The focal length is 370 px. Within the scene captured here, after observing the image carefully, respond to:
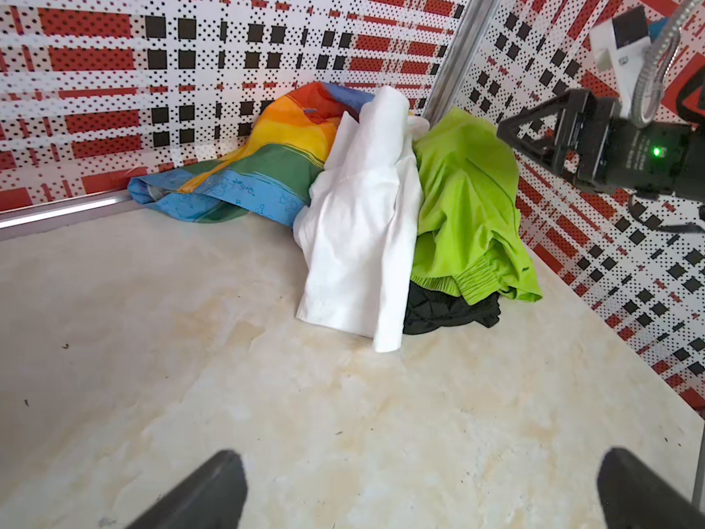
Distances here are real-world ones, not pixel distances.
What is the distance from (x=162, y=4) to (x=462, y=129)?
339 mm

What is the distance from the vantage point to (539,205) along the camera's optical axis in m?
0.672

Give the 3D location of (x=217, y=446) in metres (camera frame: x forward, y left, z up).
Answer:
(0.355, 0.114, -0.150)

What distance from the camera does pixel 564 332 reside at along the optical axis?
1.811ft

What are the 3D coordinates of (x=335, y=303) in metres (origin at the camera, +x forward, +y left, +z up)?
(0.424, 0.015, -0.041)

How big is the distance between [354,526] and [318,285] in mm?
216

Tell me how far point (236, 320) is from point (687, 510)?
0.415 metres

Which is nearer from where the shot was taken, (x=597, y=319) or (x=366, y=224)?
(x=366, y=224)

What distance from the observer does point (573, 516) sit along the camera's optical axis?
381 mm

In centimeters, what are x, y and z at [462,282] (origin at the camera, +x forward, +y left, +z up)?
(43.8, -13.6, -2.0)

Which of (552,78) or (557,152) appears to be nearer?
(557,152)

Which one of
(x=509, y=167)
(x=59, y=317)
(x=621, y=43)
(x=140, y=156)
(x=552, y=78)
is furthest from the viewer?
(x=552, y=78)

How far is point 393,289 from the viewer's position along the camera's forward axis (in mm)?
425

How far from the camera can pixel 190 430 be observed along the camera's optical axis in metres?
0.359

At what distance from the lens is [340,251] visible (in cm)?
42.4

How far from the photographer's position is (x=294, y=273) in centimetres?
48.8

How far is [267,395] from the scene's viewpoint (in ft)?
1.281

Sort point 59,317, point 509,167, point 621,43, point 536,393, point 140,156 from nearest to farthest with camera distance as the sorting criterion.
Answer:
1. point 621,43
2. point 59,317
3. point 509,167
4. point 536,393
5. point 140,156

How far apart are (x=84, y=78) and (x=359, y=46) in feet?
1.144

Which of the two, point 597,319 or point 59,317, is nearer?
point 59,317

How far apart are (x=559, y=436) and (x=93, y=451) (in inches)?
18.97

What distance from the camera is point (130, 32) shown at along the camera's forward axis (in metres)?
0.416

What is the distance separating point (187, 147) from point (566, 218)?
0.632 m
